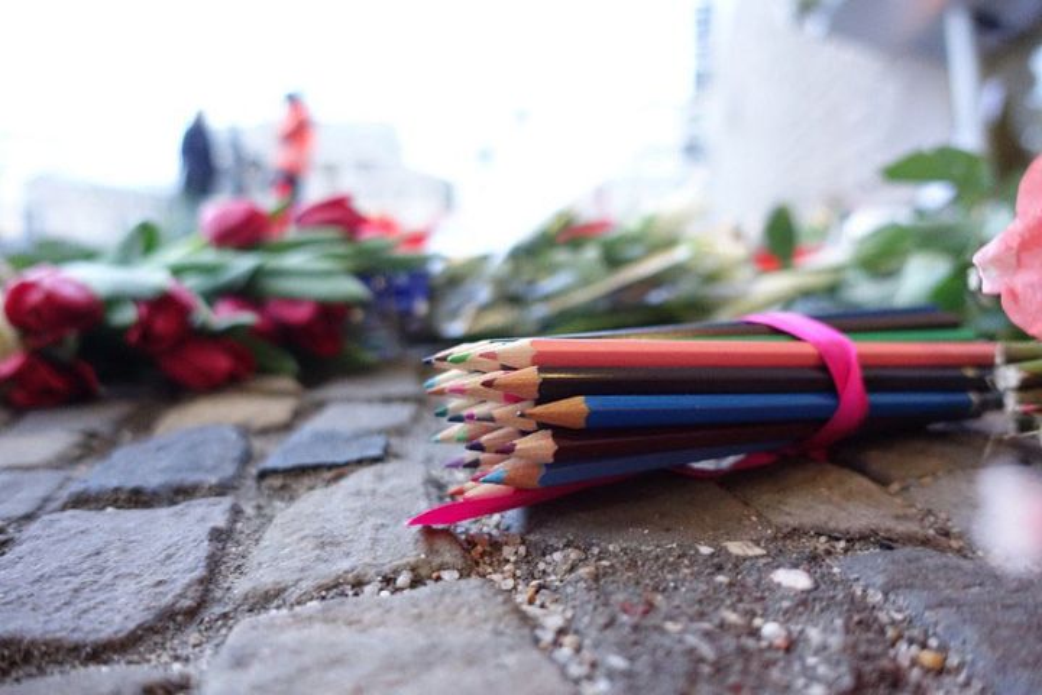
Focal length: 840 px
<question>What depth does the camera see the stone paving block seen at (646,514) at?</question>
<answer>The depth is 244 millimeters.</answer>
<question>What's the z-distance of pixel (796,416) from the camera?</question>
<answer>I'd estimate 264 millimeters.</answer>
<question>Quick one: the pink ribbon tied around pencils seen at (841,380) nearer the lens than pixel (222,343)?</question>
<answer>Yes</answer>
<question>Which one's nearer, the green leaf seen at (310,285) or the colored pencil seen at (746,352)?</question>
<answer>It looks like the colored pencil is nearer.</answer>
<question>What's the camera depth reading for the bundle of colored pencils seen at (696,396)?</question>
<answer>Roughly 247 millimeters from the viewpoint.</answer>
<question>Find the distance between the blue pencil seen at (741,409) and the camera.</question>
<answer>The camera is 253 millimeters from the blue pencil seen at (741,409).</answer>
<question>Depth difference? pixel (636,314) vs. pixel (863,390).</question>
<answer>219 millimeters.</answer>
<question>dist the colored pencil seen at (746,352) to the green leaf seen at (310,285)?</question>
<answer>Around 257 millimeters, point to point.</answer>
